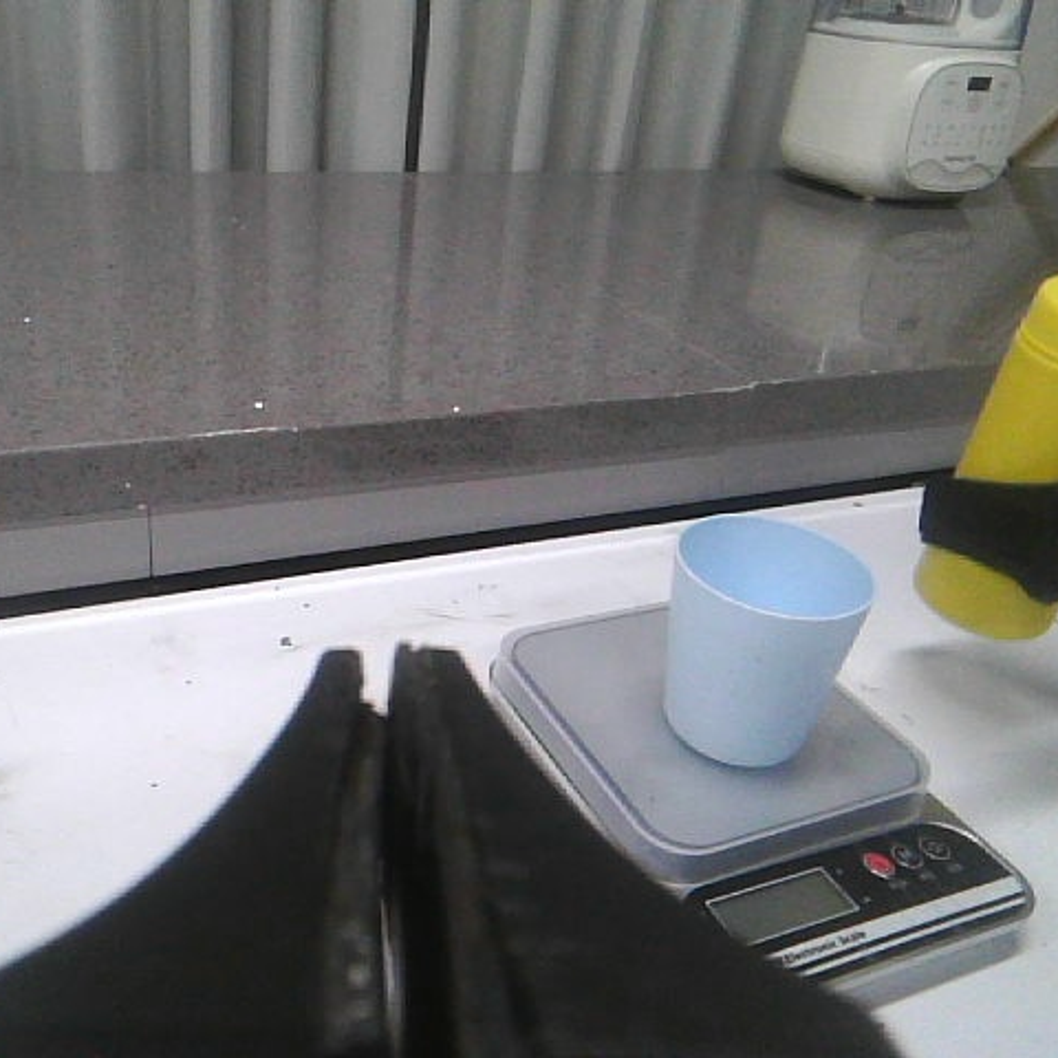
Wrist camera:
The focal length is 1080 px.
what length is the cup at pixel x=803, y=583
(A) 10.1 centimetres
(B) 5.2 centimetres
A
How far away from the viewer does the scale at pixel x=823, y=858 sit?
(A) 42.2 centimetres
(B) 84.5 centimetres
A
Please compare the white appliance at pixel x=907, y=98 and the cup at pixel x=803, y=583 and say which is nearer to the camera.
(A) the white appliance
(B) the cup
B
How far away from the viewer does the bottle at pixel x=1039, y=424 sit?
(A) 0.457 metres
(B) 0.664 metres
A
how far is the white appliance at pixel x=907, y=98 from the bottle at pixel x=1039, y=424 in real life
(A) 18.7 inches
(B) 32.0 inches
B
